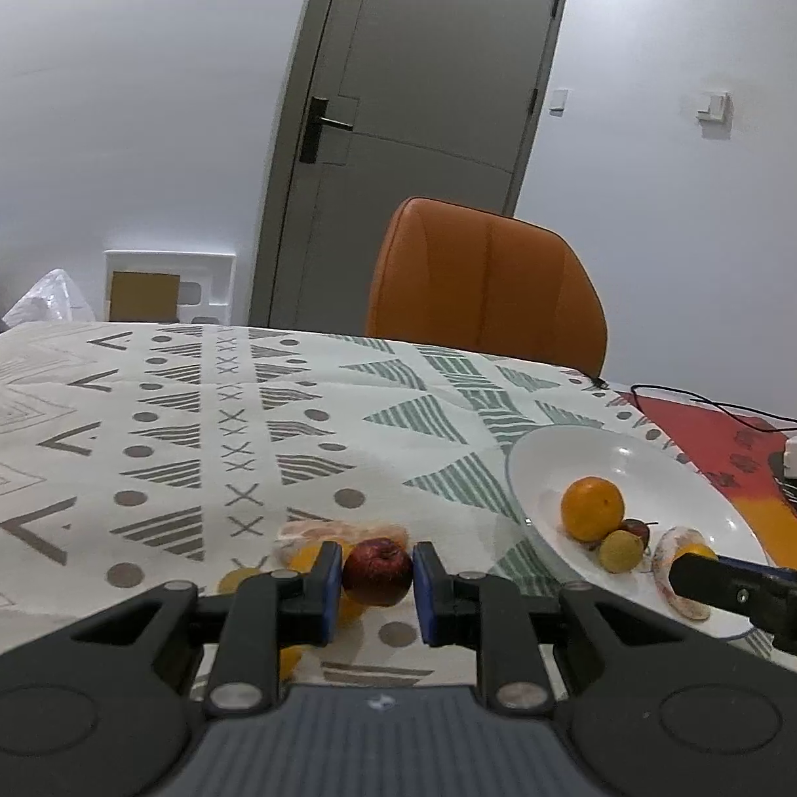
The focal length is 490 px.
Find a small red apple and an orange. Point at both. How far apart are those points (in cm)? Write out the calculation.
Small red apple: at (379, 569), depth ≈ 13.0 cm
Orange: at (590, 507), depth ≈ 27.7 cm
Difference in the image plane ≈ 12.9 cm
Depth difference = 27.7 - 13.0 = 14.7 cm
Distance = sqrt(difference in the image plane^2 + depth difference^2) = sqrt(12.9^2 + 14.7^2) = 19.6 cm
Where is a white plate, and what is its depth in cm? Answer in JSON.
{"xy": [666, 492], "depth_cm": 33.5}
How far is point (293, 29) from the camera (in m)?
1.144
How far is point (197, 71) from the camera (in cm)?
115.1
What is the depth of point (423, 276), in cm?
71.3
